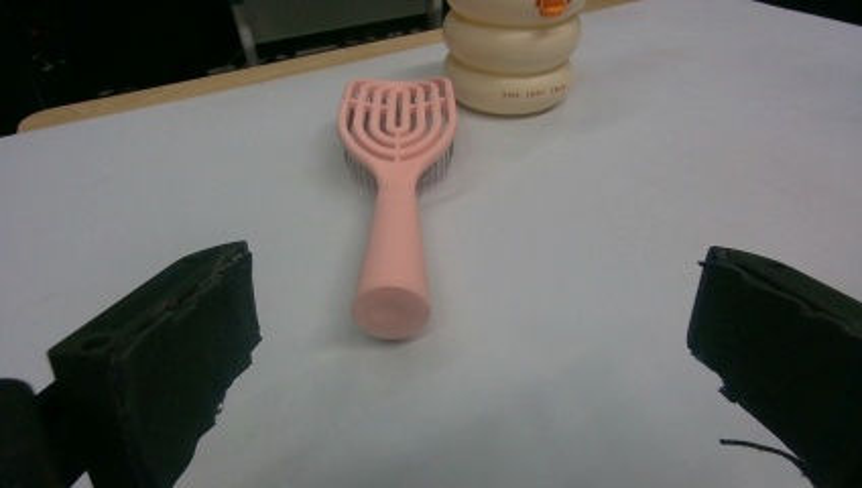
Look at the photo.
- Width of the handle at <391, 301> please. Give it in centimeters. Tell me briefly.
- Edge to edge, the handle at <391, 301> spans 2.4 cm.
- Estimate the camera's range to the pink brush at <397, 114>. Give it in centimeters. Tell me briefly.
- The depth of the pink brush at <397, 114> is 27.6 cm.
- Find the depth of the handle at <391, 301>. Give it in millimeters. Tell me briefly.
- The distance between the lens and the handle at <391, 301> is 166 mm.
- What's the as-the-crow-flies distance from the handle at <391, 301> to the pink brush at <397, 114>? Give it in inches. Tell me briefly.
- Going straight from the handle at <391, 301> to the pink brush at <397, 114> covers 5.9 in.
